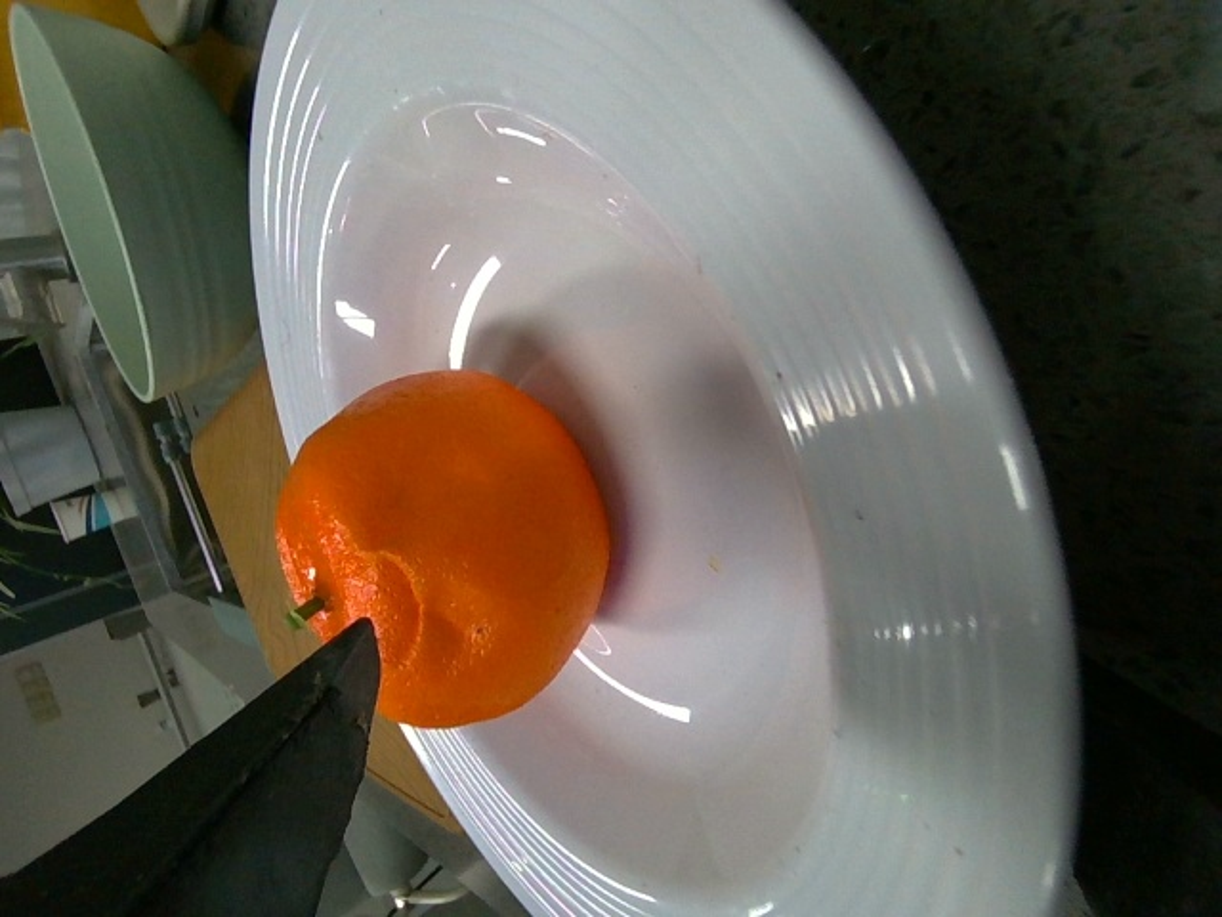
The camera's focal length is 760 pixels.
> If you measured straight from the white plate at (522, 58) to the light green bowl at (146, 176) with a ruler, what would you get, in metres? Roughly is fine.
The distance separating the white plate at (522, 58) and the light green bowl at (146, 176) is roughly 0.19 m.
